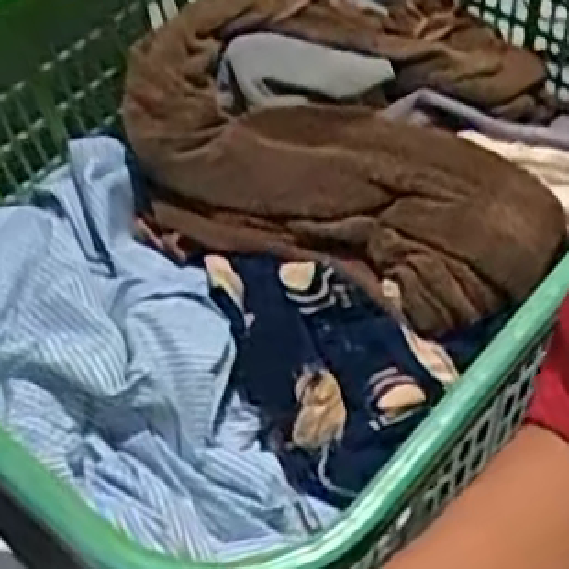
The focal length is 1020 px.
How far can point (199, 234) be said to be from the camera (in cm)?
67.6

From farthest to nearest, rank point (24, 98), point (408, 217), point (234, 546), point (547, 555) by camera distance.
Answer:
point (24, 98) → point (408, 217) → point (234, 546) → point (547, 555)

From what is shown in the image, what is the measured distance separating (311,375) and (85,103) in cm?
30.0

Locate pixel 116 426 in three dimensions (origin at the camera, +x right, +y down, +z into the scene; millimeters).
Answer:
(-95, 81, 599)

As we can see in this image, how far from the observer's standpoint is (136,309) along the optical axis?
634 mm

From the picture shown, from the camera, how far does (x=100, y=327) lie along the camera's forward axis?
622 mm

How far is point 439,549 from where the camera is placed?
1.216ft

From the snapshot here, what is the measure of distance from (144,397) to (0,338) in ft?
0.37

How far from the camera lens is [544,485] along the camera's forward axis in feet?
1.26

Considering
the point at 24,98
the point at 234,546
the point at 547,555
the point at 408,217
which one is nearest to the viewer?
the point at 547,555

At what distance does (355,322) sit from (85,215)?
202mm

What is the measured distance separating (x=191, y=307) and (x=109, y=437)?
0.09m

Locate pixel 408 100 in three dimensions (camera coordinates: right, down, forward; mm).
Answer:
(89, -133, 729)

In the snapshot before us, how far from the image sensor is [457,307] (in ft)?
2.09

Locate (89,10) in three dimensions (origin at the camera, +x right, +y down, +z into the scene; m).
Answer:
(-0.138, -0.195, 0.741)

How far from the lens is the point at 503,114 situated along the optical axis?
76.6 centimetres

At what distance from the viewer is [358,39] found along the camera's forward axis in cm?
76.0

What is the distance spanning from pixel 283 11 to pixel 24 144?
0.21 metres

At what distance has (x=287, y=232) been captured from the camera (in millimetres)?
657

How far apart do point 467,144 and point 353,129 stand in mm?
81

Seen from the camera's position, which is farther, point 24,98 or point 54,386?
point 24,98

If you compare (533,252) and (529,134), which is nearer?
(533,252)

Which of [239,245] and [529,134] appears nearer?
[239,245]
